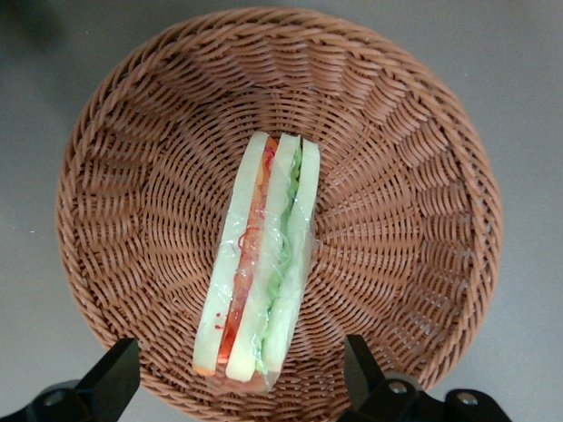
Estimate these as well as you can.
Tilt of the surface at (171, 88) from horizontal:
60 deg
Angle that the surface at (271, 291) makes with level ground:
32 deg
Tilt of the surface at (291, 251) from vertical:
37 deg
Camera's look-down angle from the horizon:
76 deg
